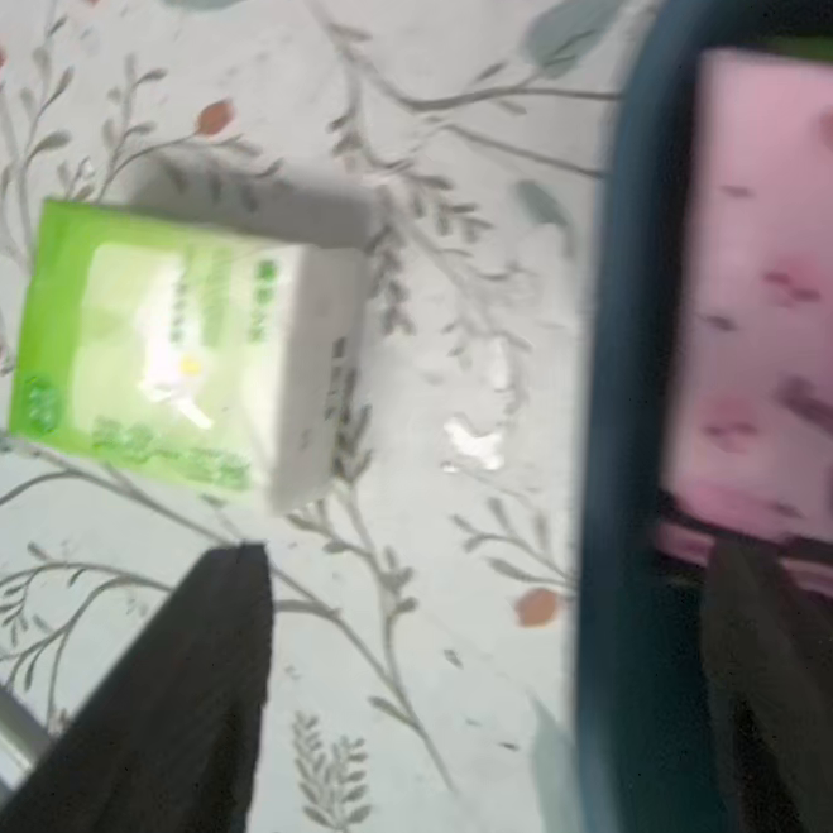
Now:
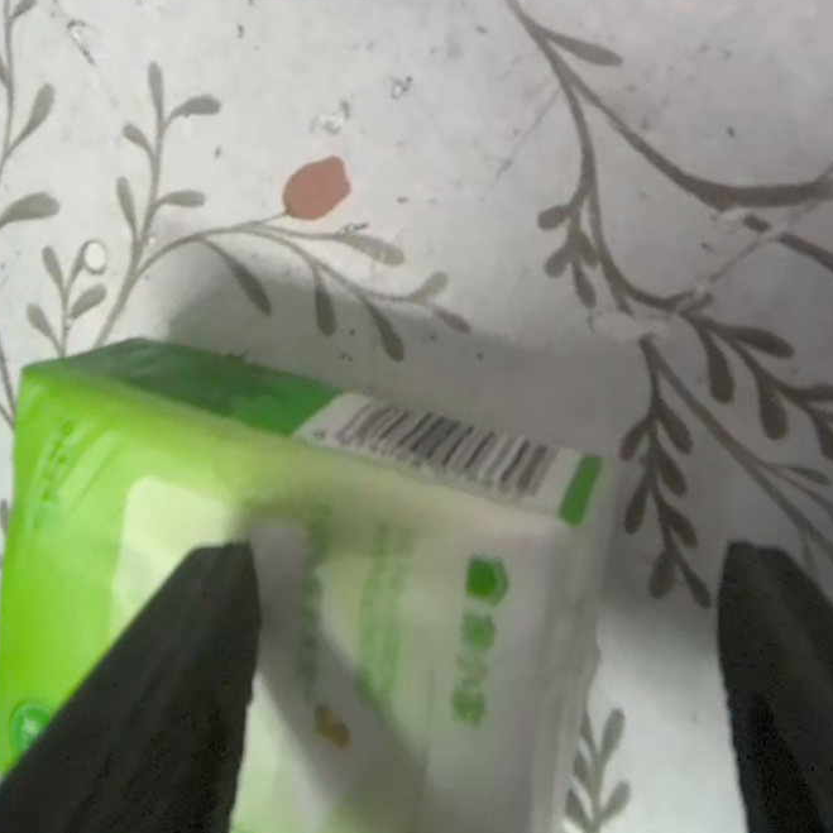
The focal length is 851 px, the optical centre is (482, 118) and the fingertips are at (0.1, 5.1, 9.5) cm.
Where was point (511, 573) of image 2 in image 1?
[280, 265]
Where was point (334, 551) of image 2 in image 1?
[194, 268]
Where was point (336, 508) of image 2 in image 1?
[197, 248]
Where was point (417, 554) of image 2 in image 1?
[234, 263]
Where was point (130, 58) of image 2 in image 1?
[117, 51]
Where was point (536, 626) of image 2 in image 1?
[294, 288]
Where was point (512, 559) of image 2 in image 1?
[281, 258]
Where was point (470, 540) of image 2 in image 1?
[261, 252]
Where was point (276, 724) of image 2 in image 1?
[160, 375]
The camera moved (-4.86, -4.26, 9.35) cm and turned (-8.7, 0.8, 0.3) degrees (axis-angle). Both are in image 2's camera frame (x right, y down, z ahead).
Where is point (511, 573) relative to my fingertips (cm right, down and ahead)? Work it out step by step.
In image 1: (280, 265)
Lens distortion: small
With the camera's turn undone = (280, 265) rotated by (8.7, -0.8, -0.3) degrees = (271, 136)
Shift in y = 136 − 573 = -437 px
Pixels from centre = 136 − 118 = 18 px
Depth = (focal length × move down − pixels from centre × move ahead) / shift = (851 × (-4.26) − 18 × 9.35) / (-437) = (-3625.26 − 168.3) / (-437) = -3793.56 / (-437) = 8.7 cm
Right of the camera ≈ 0.3 cm
Down from the camera ≈ 4.3 cm
From the fingertips = (right, down, depth) − fingertips = (0.3, 4.3, 8.7) − (0.1, 5.1, 9.5) = (0.2, -0.8, -0.8) cm
If I closed now, would that point be between the fingertips? maybe
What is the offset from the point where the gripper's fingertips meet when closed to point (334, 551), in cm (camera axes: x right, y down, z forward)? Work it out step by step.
In image 1: (194, 268)
Lens distortion: small
With the camera's turn undone = (194, 268) rotated by (8.7, -0.8, -0.3) degrees = (186, 139)
Shift in y = 139 − 551 = -412 px
Pixels from centre = 139 − 118 = 21 px
Depth = (focal length × move down − pixels from centre × move ahead) / shift = (851 × (-4.26) − 21 × 9.35) / (-412) = (-3625.26 − 196.35) / (-412) = -3821.61 / (-412) = 9.3 cm
Right of the camera ≈ -1.6 cm
Down from the camera ≈ 4.4 cm
From the fingertips = (right, down, depth) − fingertips = (-1.6, 4.4, 9.3) − (0.1, 5.1, 9.5) = (-1.7, -0.7, -0.2) cm
If I closed now, would that point be between the fingertips? yes
